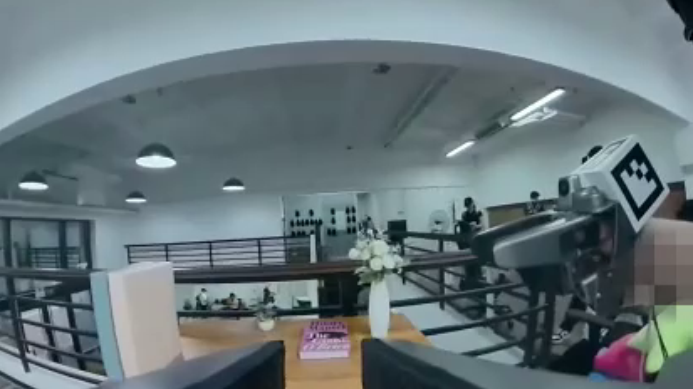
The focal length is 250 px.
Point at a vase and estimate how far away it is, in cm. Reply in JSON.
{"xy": [378, 290], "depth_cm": 85.4}
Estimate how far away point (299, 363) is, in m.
0.715
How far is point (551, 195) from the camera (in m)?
4.041
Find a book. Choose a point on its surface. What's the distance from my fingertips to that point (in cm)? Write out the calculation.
Where the fingertips would meet: at (334, 335), depth: about 11.0 cm
Book: at (326, 339), depth: about 80.4 cm
Forward = object depth - fingertip depth = 80.4 - 11.0 = 69.4 cm
Right of the fingertips: about 2.2 cm
Down from the fingertips: about 35.1 cm
Straight-line distance = sqrt(forward^2 + right^2 + down^2) = sqrt(69.4^2 + 2.2^2 + 35.1^2) = 77.8 cm
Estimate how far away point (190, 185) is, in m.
6.056
